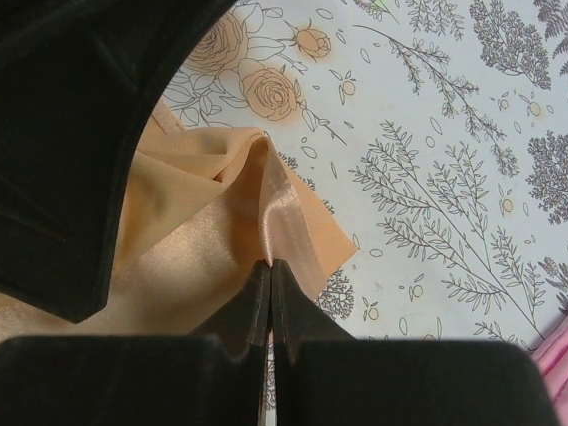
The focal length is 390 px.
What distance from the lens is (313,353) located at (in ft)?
0.11

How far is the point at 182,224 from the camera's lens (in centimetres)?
15.8

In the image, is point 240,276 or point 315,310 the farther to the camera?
point 240,276

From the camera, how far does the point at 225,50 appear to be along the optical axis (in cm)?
18.7

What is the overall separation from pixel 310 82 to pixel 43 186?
144mm

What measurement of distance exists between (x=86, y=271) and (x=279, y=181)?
2.91 inches

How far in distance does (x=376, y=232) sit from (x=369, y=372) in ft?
0.56

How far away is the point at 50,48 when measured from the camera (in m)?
0.07

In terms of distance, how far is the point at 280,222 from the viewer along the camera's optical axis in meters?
0.15

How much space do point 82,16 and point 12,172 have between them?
0.04 m

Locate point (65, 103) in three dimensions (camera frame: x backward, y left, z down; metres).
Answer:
(-0.080, 0.045, -0.023)

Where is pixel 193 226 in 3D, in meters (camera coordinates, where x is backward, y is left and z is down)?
(-0.159, 0.037, 0.006)

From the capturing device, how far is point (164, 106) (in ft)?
0.56

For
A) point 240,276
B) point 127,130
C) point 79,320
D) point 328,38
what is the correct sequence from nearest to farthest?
point 127,130
point 79,320
point 240,276
point 328,38

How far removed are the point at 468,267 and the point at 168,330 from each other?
159mm

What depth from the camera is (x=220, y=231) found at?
16.3 cm

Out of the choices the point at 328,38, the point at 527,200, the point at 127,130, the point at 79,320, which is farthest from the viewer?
the point at 527,200

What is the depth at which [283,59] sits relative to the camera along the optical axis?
197mm

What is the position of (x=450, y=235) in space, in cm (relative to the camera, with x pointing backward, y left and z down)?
(-21.4, -9.0, 1.2)

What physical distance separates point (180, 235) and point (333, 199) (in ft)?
0.25

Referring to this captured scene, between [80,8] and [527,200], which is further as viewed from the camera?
[527,200]

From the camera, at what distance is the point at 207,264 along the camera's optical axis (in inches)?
6.29
